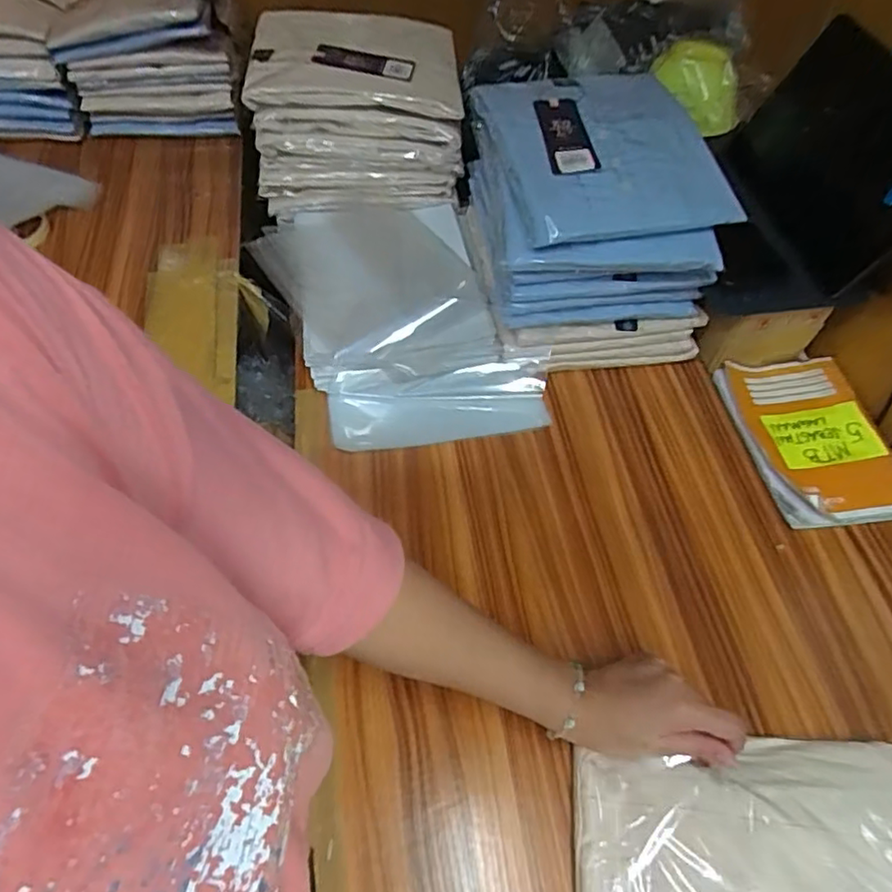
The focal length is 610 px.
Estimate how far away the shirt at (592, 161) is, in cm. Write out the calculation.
Endpoints: (470, 92), (746, 217)
Physical size ≈ 31.5 cm
Size in the image = √((746 − 470)² + (217 − 92)²) = 303 px
Distance = focal length × physical size ÷ size in the image = 610 × 31.5 ÷ 303 = 63.4 cm
